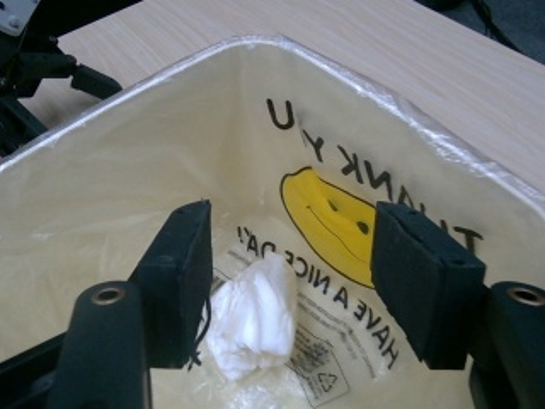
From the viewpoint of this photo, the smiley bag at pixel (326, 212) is 8.3 in away.
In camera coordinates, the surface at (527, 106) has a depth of 13.7 in.
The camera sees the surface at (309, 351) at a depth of 8.8 in.
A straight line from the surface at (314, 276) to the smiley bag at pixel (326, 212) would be 2.2 in long.
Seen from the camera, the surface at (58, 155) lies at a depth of 5.4 in.
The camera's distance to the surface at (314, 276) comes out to 9.7 in.
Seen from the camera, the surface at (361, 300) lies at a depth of 9.2 in.
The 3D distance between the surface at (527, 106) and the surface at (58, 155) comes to 15.3 in.
